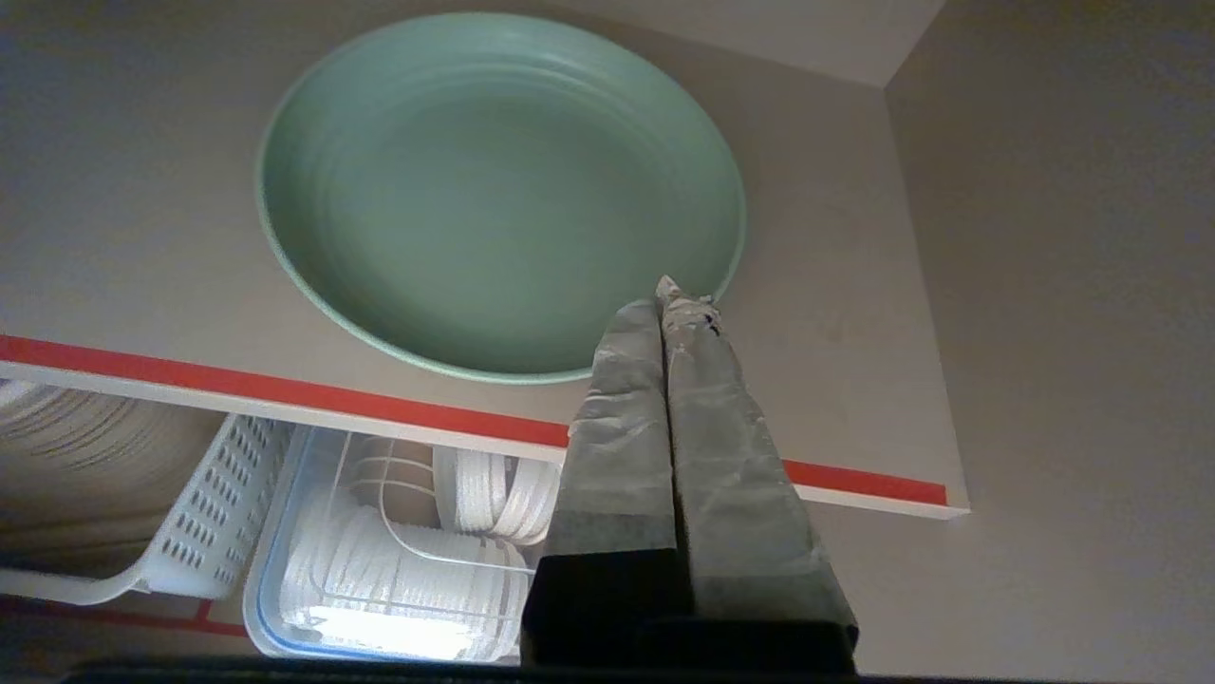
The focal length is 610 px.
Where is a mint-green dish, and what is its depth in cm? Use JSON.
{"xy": [499, 190], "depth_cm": 28.8}
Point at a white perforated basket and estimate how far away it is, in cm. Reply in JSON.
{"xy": [190, 503], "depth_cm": 40.9}
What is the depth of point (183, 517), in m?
0.408
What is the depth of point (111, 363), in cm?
21.6
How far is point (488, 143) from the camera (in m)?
0.299
